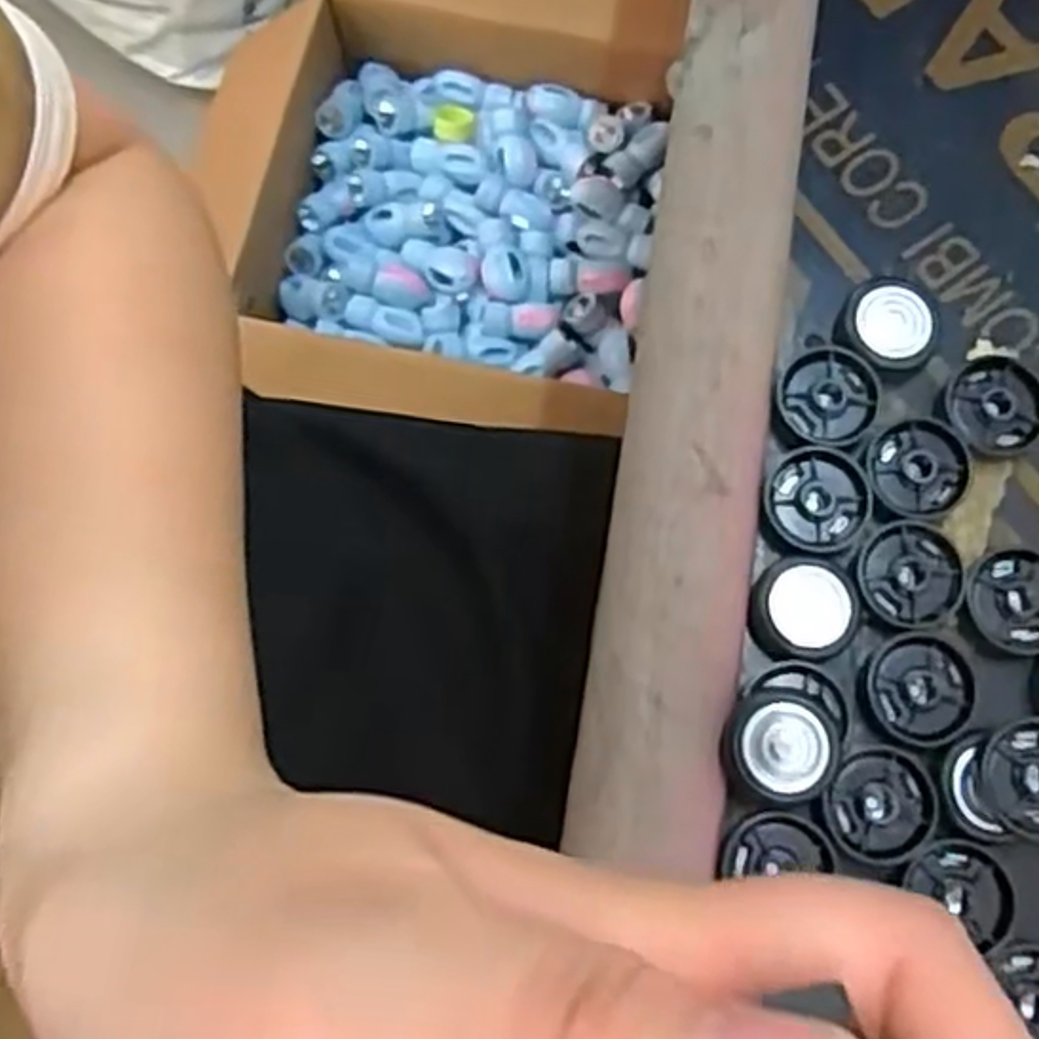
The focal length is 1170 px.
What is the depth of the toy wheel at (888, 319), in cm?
28.3
